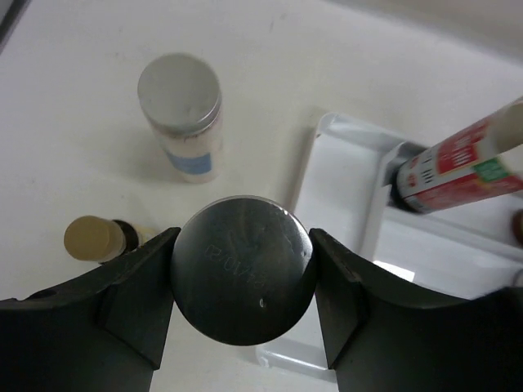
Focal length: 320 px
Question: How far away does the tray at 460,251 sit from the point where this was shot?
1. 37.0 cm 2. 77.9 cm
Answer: 1

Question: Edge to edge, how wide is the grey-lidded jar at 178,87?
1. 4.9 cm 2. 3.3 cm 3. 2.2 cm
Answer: 1

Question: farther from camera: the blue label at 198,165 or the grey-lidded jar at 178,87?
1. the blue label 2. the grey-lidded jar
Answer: 1

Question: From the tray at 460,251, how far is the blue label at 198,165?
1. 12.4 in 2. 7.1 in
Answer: 1

